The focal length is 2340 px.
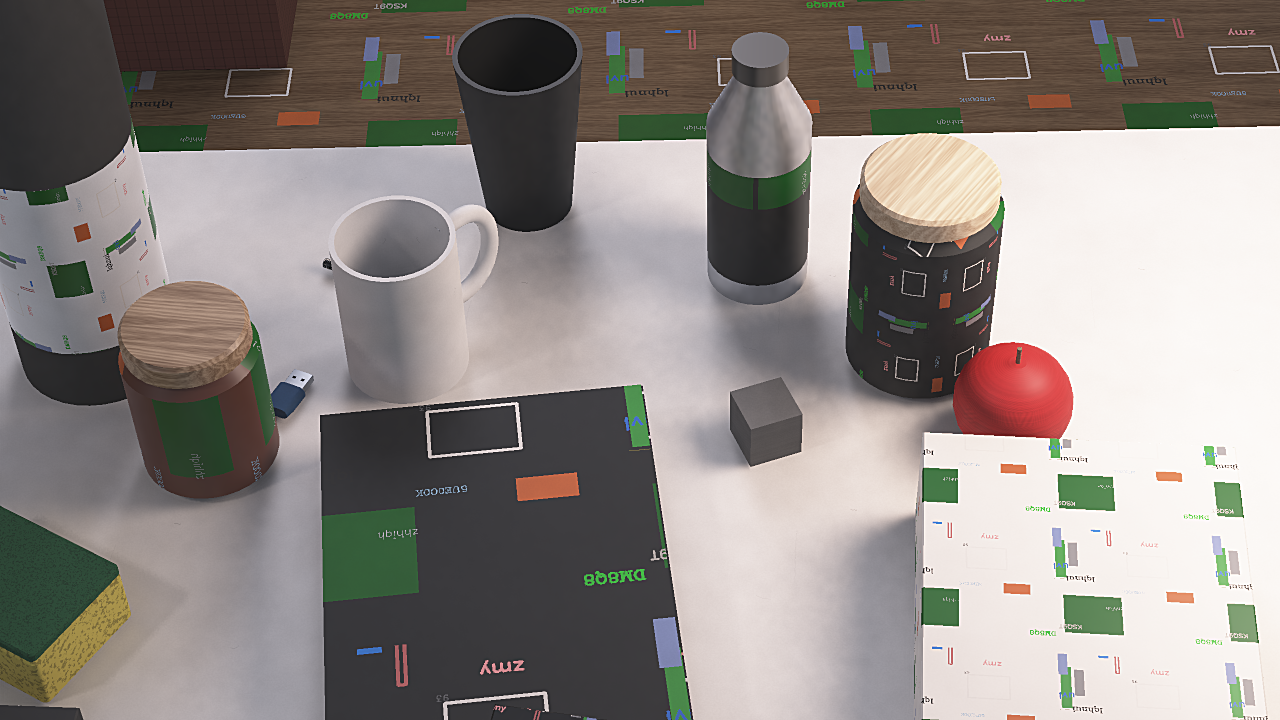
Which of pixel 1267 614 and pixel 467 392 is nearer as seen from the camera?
pixel 1267 614

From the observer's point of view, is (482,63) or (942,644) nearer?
(942,644)

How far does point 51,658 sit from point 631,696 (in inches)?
11.00

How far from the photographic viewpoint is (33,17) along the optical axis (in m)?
1.102

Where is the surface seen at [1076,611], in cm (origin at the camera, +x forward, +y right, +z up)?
(107.6, 20.1, -11.6)

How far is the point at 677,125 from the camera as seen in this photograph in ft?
7.989

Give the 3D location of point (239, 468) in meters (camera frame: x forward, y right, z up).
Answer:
(1.206, -0.207, -0.056)

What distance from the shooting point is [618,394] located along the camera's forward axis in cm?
122.0

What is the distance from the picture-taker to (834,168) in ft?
4.563

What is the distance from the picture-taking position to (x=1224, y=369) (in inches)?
49.89

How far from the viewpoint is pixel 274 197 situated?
54.54 inches

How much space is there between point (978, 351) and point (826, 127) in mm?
1207

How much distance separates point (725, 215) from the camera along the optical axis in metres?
1.272

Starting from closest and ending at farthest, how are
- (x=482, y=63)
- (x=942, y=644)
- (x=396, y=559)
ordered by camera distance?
(x=942, y=644)
(x=396, y=559)
(x=482, y=63)

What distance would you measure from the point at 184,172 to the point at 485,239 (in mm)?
230

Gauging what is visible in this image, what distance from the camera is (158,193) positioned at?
4.562 ft

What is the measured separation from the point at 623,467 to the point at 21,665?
0.309 m

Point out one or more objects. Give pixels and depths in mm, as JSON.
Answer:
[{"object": "USB stick", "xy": [290, 393], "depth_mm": 1262}, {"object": "cup", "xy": [524, 122], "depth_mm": 1289}]
